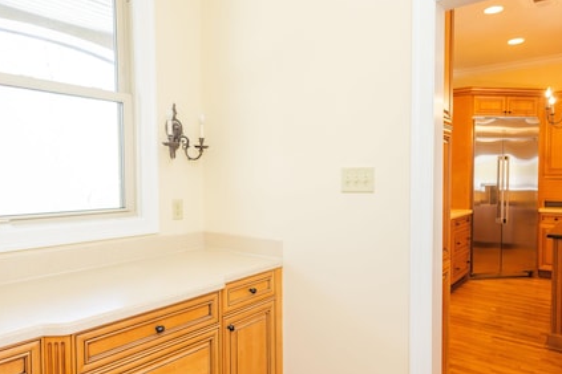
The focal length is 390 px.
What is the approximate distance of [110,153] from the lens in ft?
7.04

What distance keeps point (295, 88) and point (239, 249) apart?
97 cm

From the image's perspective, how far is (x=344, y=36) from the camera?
1.86m

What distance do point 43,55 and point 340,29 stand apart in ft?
4.58

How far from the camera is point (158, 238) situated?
7.31ft

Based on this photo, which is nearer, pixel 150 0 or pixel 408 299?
pixel 408 299

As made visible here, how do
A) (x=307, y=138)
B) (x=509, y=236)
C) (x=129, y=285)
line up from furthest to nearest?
(x=509, y=236)
(x=307, y=138)
(x=129, y=285)

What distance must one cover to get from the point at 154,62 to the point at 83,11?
0.40 metres

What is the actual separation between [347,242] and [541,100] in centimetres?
470

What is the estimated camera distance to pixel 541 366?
2708 mm

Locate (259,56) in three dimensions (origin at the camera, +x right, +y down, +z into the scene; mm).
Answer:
(-114, -719, 2190)

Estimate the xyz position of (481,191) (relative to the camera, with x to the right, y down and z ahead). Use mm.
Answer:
(2693, 65, 5186)

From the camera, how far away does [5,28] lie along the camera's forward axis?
178 cm

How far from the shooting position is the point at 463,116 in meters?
5.27

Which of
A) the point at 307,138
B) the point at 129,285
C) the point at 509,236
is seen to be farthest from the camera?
the point at 509,236

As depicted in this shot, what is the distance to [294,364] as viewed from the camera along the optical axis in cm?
208

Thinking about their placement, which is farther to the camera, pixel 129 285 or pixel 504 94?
pixel 504 94

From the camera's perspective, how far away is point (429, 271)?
1615 millimetres

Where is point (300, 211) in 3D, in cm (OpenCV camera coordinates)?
(11, 13, 204)

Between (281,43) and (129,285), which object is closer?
(129,285)

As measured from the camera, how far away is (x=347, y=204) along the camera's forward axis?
6.12 feet

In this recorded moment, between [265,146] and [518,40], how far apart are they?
3851 mm

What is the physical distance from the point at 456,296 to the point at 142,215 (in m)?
3.72
